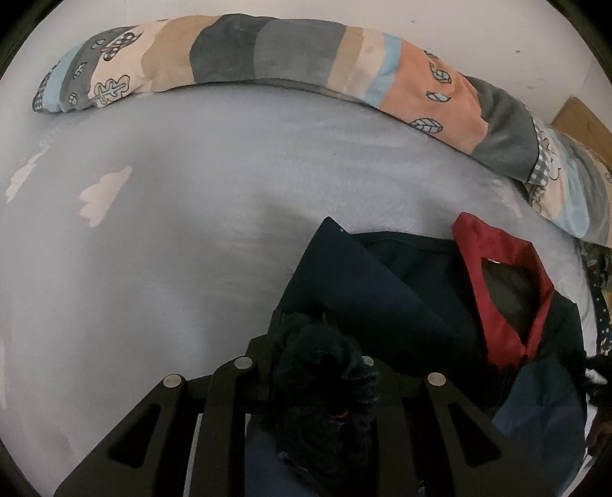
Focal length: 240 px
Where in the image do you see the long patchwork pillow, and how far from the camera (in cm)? 268,57, 24.5 centimeters
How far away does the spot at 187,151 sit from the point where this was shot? I'd say 22.5 centimeters.
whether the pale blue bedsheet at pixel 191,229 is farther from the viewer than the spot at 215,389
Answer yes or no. Yes
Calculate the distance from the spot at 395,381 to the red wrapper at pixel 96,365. I can't tell, because I don't see any red wrapper.
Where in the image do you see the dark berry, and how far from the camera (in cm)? I can't answer that: there isn't a dark berry in the photo.
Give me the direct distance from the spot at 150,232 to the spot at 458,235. Just about 27.7 centimeters.
